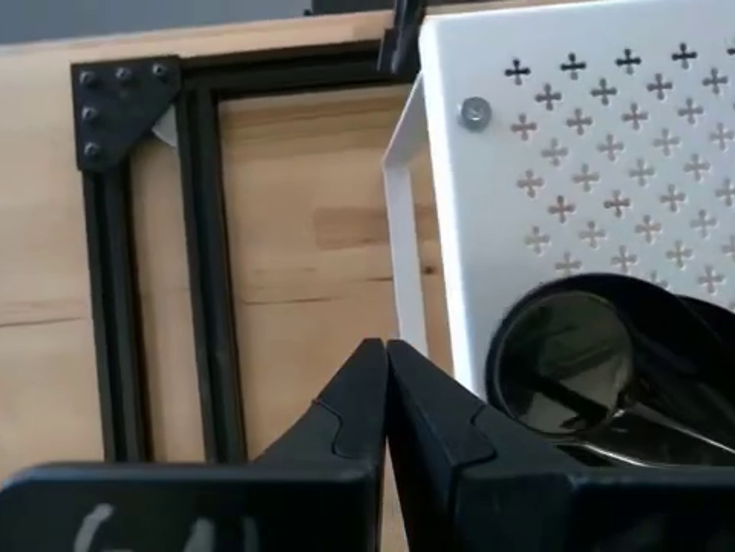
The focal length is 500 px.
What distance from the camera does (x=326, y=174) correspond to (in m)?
0.291

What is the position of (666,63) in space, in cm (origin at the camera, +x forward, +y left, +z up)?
(14.4, -8.5, 6.0)

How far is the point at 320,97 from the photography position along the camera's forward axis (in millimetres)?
292

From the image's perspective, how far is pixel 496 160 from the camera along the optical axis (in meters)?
0.140

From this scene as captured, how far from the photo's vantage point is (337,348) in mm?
287

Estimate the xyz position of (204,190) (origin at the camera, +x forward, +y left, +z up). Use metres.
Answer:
(0.275, 0.092, 0.048)

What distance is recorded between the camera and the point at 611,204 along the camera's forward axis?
14.2 centimetres

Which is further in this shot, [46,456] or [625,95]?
[46,456]

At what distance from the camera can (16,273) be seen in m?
0.276

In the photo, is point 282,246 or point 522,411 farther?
point 282,246

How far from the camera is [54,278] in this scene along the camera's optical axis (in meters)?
0.276

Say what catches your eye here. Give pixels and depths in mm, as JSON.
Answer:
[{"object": "teardrop plate", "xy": [734, 368], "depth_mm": 126}]

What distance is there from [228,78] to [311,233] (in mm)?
99

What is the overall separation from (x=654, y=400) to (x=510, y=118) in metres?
0.084

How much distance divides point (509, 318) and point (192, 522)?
114 mm

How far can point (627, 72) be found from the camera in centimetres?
14.3
